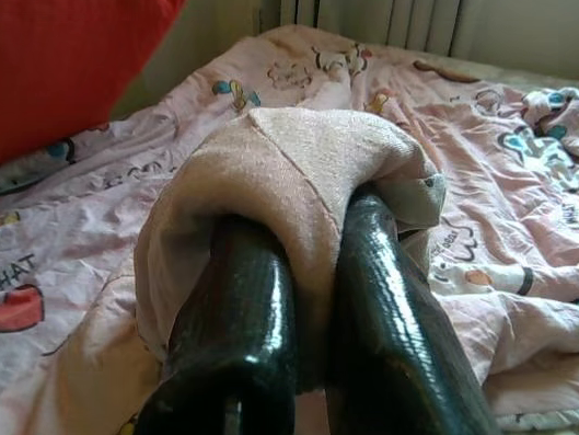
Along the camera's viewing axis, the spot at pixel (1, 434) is 34.1 centimetres out.
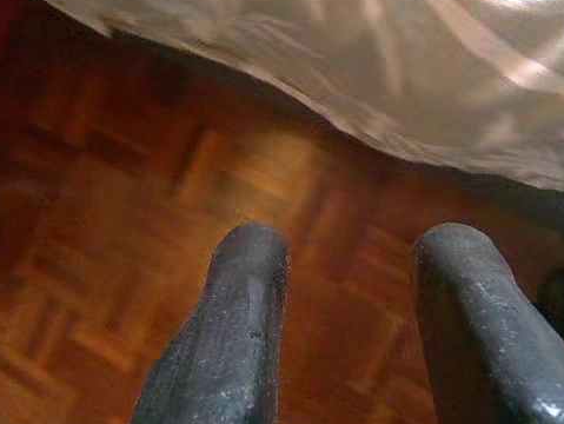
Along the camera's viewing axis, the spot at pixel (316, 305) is 73.1 centimetres out.
